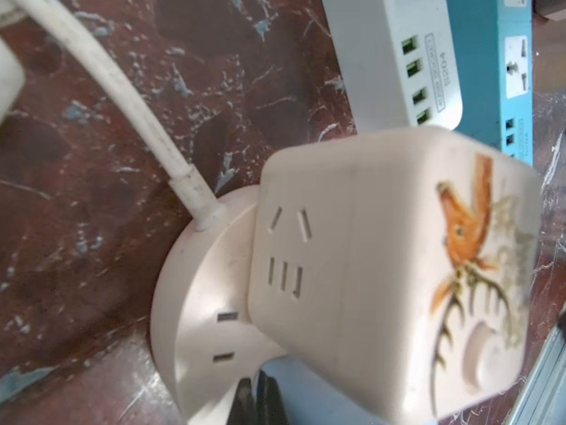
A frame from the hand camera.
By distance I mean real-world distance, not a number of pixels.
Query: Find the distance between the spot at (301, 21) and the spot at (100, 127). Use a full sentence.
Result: The estimated distance from the spot at (100, 127) to the spot at (301, 21) is 10.0 centimetres.
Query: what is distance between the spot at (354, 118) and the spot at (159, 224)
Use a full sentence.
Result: The spot at (354, 118) and the spot at (159, 224) sit about 11.4 centimetres from each other.
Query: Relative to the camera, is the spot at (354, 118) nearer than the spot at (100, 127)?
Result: no
